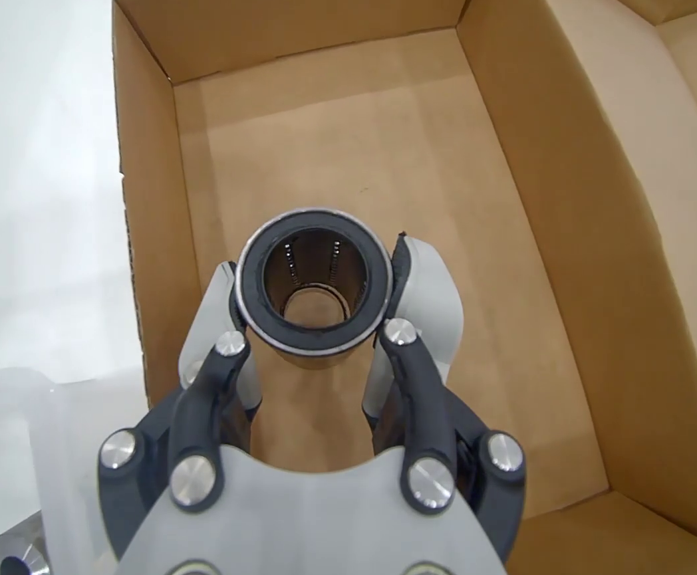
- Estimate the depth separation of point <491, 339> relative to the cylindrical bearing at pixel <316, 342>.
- 3.3 in
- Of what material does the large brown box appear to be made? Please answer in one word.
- Cardboard
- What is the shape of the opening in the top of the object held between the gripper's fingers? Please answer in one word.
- Circular
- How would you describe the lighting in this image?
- Bright and fairly even
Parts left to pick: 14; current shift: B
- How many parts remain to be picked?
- 14 parts
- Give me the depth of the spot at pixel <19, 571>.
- 4.7 in
